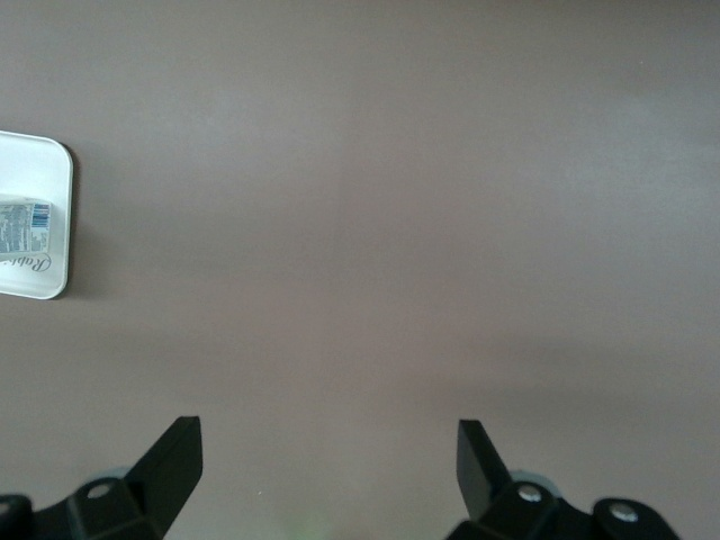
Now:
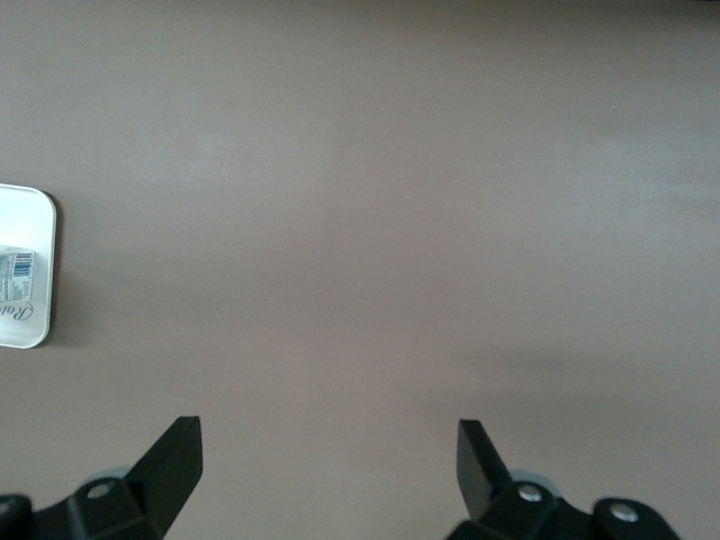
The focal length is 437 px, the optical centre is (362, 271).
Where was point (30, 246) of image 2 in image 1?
[47, 198]
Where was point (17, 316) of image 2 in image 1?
[35, 268]
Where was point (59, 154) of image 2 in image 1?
[74, 104]
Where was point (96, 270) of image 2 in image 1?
[112, 223]
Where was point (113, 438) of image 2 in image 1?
[129, 389]
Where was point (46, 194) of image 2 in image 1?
[62, 144]
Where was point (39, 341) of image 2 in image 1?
[57, 293]
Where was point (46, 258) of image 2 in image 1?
[63, 209]
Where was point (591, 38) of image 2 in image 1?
out of view
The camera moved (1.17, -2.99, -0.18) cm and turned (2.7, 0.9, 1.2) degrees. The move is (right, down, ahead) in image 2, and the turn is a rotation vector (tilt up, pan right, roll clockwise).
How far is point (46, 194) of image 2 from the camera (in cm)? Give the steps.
In image 1: (62, 144)
Lens distortion: small
With the camera's turn undone = (62, 144) rotated by (-2.7, -0.9, -1.2) degrees = (53, 171)
Shift in y = 171 - 194 = -23 px
Pixels from centre = 171 - 271 = -100 px
Depth = (focal length * move down - pixels from centre * move ahead) / shift = (437 * (-2.99) - (-100) * (-0.18)) / (-23) = (-1306.63 - 18) / (-23) = -1324.63 / (-23) = 57.6 cm
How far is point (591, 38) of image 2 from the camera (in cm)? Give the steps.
In image 1: out of view, so can't triangulate
Depth: about 54.8 cm
